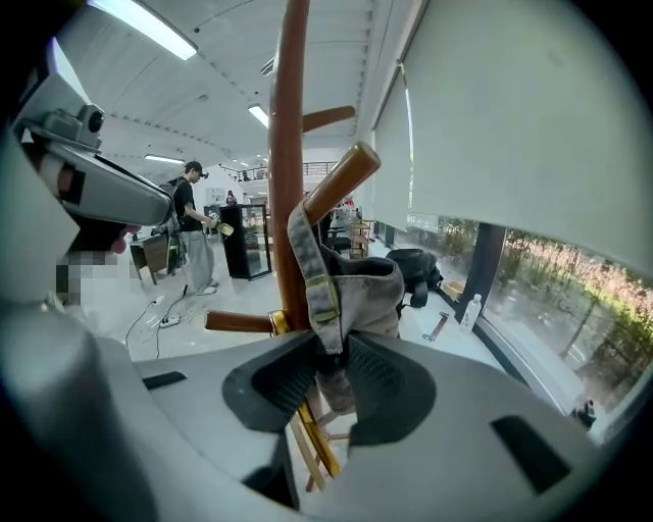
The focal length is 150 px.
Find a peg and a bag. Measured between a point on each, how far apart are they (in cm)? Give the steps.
Peg: at (343, 185), depth ~ 8.4 cm
Bag: at (357, 291), depth ~ 9.0 cm
Offset in the image plane ~ 6.3 cm
Depth offset = 9.0 - 8.4 = 0.6 cm
Straight-line distance = sqrt(offset in the image plane**2 + depth offset**2) = sqrt(6.3**2 + 0.6**2) = 6.3 cm
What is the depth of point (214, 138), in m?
2.641
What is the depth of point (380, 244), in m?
2.457
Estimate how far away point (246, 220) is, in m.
1.983
